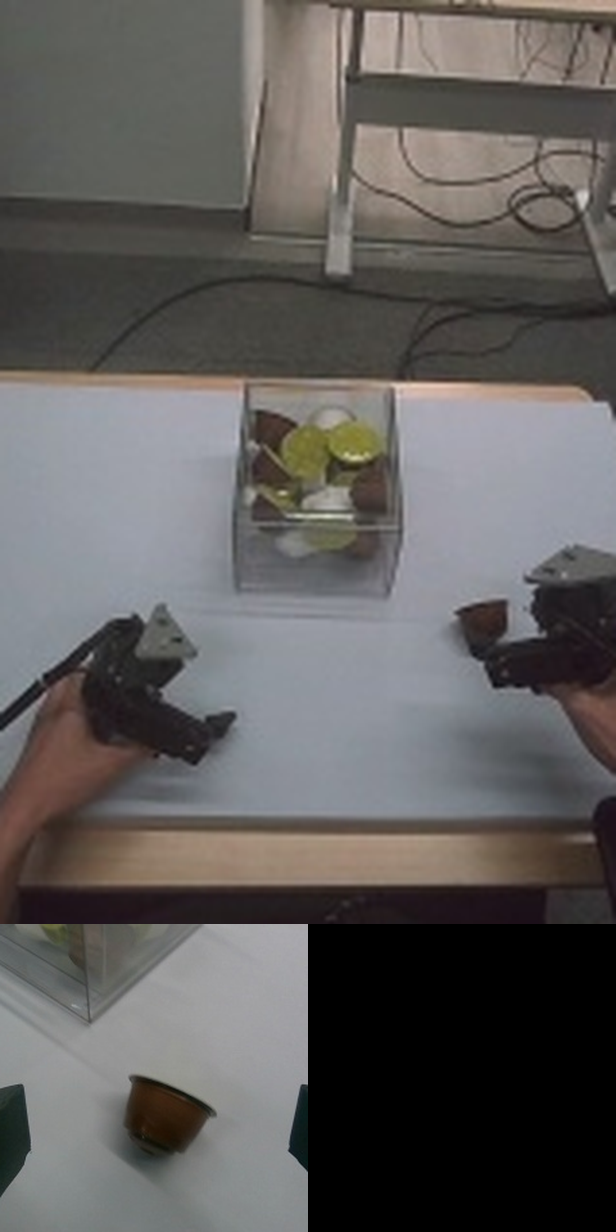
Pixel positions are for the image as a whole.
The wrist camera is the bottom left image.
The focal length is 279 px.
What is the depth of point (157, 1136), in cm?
14.1
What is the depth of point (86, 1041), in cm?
21.0
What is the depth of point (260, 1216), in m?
0.159
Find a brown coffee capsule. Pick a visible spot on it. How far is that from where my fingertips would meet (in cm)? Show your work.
Where the fingertips would meet: pixel (156, 1099), depth ~ 11.2 cm
Brown coffee capsule: pixel (164, 1115), depth ~ 14.1 cm
Ahead = object depth - fingertip depth = 14.1 - 11.2 = 2.9 cm
Right of the fingertips ~ 0.7 cm
Down from the fingertips ~ 1.1 cm
Straight-line distance = sqrt(ahead**2 + right**2 + down**2) = sqrt(2.9**2 + 0.7**2 + 1.1**2) = 3.2 cm
